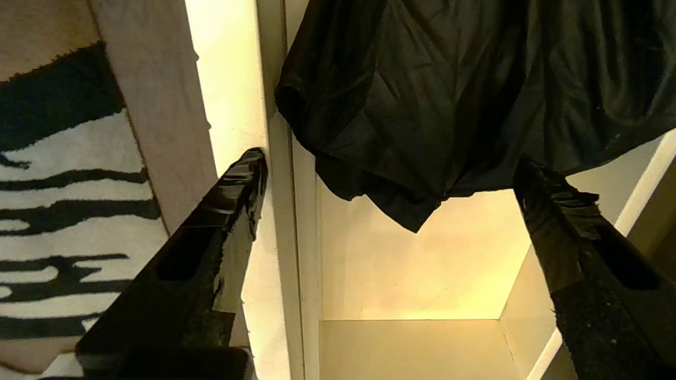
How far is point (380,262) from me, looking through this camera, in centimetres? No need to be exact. 34
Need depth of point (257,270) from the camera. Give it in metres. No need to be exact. 0.17
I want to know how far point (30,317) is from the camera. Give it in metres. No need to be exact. 0.77
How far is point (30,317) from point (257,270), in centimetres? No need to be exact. 85
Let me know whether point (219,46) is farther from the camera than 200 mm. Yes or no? no
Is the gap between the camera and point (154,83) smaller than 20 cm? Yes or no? no
